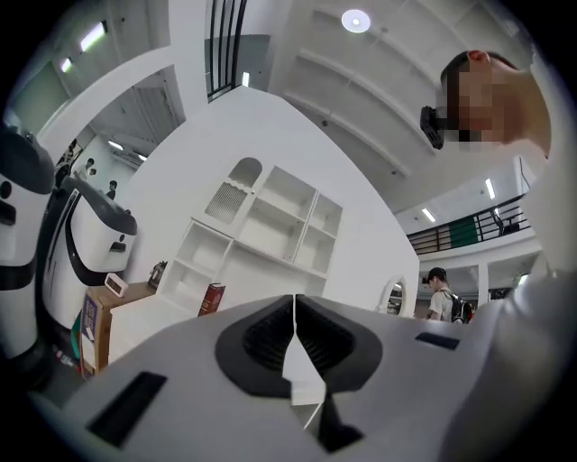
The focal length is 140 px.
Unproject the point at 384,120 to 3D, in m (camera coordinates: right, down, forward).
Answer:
(3.015, -3.553, 3.164)

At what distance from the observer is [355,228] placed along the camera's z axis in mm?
1454

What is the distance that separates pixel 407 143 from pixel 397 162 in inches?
32.69

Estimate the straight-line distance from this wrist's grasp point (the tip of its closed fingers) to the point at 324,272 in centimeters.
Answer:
92.7

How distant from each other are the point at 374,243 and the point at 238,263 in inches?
59.78

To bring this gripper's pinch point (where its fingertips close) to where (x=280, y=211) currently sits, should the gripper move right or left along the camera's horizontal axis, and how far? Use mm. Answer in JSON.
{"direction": "left", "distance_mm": 81}

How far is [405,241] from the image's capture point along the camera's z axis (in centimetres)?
177.0

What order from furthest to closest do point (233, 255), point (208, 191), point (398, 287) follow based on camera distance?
point (398, 287)
point (233, 255)
point (208, 191)

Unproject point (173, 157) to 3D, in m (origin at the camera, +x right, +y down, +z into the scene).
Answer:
(-1.180, -0.732, 1.018)

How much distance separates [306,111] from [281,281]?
4999 millimetres

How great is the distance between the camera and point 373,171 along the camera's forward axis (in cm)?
434.8

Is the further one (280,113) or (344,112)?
(344,112)

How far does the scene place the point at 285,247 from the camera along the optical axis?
3.702ft

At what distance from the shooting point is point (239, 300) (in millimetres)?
947

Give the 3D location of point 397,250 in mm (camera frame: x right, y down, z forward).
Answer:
(1505, 287, 1642)

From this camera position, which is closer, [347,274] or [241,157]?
[241,157]

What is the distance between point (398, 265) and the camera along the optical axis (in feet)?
5.203

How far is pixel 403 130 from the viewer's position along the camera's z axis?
310.7cm

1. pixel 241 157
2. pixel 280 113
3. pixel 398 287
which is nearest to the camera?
pixel 241 157

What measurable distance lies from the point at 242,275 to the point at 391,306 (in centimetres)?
183.1

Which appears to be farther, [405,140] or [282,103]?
[405,140]

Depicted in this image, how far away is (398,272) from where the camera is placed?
1.545m

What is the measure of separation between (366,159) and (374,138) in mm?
811

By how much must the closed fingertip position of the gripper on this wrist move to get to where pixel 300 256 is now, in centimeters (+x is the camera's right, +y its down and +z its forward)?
(7.4, 17.5, 104.7)

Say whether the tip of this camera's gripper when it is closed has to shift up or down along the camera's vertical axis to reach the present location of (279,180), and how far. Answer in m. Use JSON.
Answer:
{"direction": "up", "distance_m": 0.478}

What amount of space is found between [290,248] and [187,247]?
2.326ft

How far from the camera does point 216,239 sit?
1011mm
